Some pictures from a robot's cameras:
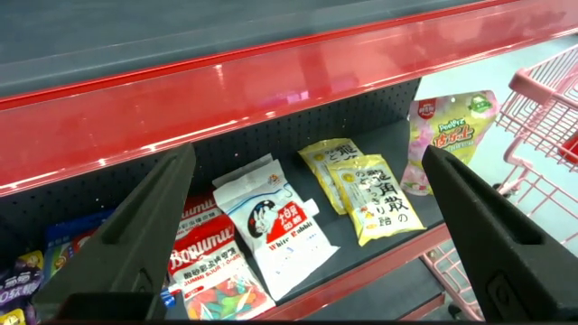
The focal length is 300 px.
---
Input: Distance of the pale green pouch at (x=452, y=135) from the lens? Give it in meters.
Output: 0.542 m
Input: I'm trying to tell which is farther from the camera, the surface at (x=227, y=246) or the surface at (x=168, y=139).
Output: the surface at (x=227, y=246)
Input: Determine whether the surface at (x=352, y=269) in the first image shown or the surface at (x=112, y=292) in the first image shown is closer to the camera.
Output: the surface at (x=112, y=292) in the first image shown
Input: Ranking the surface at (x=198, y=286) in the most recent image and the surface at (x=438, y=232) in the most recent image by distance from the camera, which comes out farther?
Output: the surface at (x=438, y=232) in the most recent image
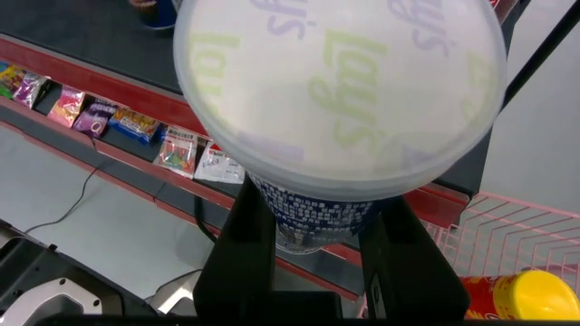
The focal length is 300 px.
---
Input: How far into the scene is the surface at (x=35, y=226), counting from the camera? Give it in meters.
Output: 1.336 m
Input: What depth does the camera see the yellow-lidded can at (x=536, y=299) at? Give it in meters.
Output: 0.303 m
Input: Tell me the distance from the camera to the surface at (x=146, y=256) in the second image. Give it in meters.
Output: 1.214 m
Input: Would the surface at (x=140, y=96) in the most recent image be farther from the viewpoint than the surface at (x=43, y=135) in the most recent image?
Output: no
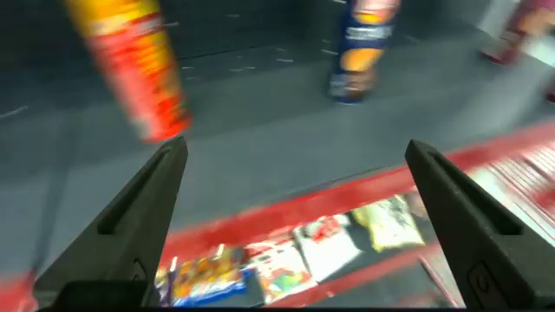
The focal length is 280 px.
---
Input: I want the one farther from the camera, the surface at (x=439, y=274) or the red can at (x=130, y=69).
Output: the surface at (x=439, y=274)
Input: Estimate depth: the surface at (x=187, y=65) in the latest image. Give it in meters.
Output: 0.502 m
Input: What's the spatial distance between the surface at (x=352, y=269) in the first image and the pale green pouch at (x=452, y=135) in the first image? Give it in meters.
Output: 0.307 m
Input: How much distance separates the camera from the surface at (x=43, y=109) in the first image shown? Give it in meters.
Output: 0.131 m
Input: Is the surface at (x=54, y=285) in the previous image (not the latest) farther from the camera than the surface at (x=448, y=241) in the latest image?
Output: yes
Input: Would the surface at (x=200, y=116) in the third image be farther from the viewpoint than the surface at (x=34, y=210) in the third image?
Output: yes
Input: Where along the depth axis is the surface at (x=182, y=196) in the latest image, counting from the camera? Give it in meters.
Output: 0.355 m
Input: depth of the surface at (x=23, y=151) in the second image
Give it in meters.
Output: 1.483 m
